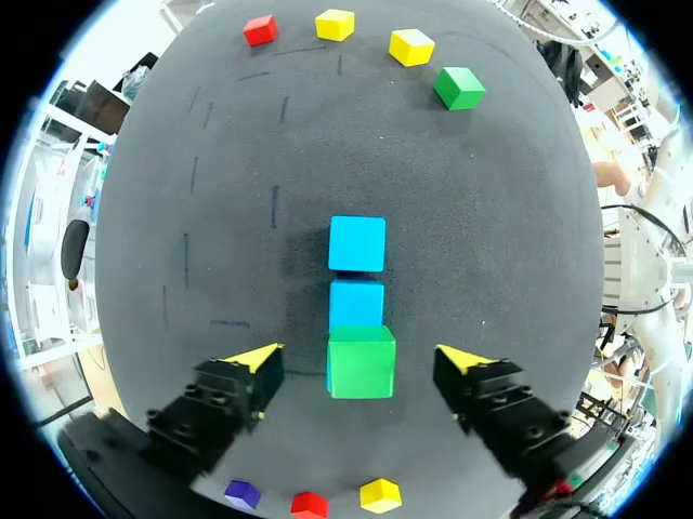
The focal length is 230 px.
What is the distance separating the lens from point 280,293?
6.01 inches

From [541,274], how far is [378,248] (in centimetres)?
16.0

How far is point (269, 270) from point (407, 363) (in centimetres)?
12.1

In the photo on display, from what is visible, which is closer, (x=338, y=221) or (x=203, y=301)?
(x=338, y=221)

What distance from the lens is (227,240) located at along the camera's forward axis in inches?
5.96

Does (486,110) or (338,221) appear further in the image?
(486,110)

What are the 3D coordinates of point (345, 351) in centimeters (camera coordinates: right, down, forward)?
(-0.5, 3.9, 9.6)

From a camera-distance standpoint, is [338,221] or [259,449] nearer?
[338,221]

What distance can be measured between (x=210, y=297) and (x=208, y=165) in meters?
0.11

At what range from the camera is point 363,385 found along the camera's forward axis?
0.10 meters

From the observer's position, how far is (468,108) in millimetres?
154

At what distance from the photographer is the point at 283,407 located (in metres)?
0.15

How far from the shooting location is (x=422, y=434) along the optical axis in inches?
6.10

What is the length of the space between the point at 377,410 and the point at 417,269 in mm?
115

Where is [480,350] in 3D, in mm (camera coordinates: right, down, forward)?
(99, 70, 156)

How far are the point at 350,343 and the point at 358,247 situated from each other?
52mm

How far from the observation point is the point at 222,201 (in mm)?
151

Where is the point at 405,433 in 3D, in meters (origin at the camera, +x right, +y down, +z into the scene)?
(0.042, 0.146, 0.154)

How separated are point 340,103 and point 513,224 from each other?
175 mm

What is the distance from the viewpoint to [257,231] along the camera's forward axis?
0.15 metres

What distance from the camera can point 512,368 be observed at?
6.8cm
